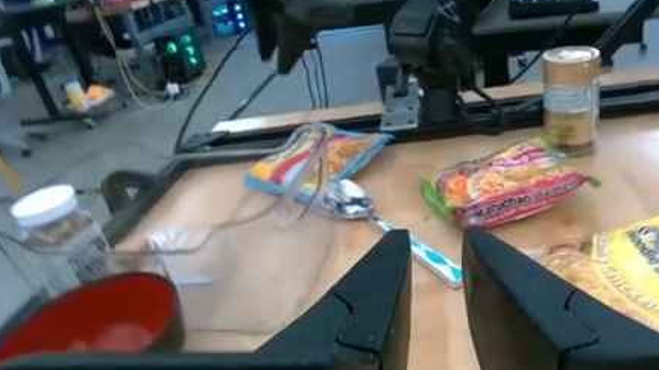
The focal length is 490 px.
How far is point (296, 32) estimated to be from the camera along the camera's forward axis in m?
0.50

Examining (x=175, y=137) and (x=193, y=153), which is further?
(x=175, y=137)

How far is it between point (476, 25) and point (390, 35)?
1.152 ft

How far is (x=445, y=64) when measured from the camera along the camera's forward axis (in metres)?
0.60

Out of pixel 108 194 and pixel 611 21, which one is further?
pixel 611 21

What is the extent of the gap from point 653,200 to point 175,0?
202.40 inches

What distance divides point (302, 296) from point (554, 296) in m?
0.36

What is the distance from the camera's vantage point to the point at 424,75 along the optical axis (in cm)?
62.5

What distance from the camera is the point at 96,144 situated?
3.57 meters

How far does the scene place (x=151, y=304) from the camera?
36.2 centimetres

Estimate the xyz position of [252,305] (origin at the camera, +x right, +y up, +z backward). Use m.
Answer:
(-0.061, -0.098, -0.417)

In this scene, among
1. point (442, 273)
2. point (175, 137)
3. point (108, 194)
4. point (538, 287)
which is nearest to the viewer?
point (538, 287)

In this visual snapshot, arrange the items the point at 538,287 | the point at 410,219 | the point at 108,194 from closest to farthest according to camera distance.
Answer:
1. the point at 538,287
2. the point at 410,219
3. the point at 108,194

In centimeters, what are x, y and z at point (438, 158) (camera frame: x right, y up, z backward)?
(13.1, 3.2, -57.9)

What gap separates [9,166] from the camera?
3.52 meters

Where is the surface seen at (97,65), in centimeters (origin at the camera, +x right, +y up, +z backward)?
(-187.0, 97.7, -417.9)

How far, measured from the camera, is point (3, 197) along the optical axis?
3099 millimetres

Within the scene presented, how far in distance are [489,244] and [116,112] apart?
4491 millimetres

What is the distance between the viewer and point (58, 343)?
35.9 cm

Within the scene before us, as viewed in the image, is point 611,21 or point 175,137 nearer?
point 611,21

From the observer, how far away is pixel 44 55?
4.02 metres

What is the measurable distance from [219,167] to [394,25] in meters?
0.30

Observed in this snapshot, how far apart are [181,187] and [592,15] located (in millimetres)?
700
